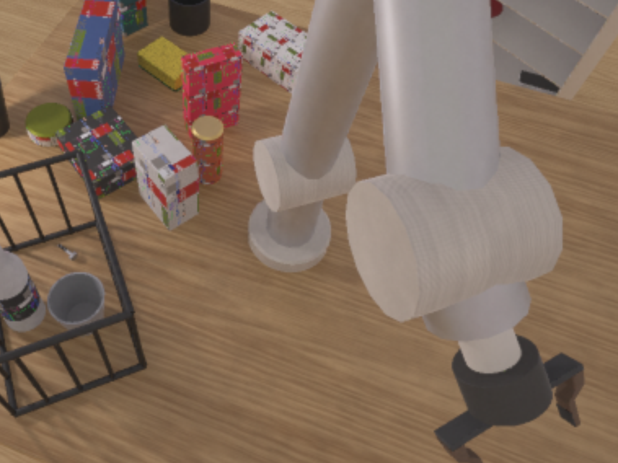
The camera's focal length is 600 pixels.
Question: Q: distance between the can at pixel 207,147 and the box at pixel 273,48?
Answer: I'd say 32.2 centimeters.

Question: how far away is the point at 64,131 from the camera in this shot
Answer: 102.0 centimeters from the camera.

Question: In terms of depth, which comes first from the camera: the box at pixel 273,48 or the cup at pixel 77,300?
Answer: Should be the cup.

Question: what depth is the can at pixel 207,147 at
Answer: Maybe 97.1 centimeters.

